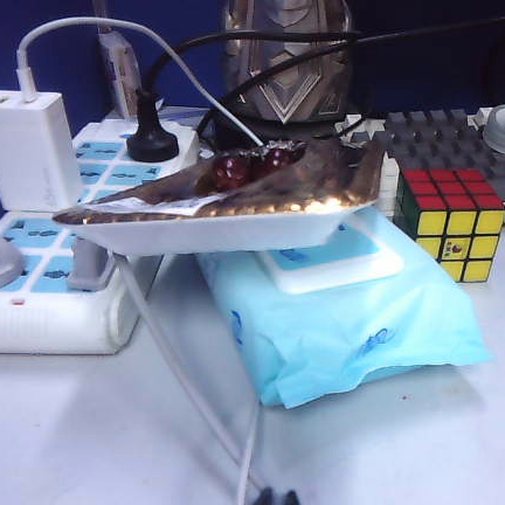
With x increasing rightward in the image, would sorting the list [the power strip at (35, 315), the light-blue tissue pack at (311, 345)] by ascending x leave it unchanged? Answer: yes
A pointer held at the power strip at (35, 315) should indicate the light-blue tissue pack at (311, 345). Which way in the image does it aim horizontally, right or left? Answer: right
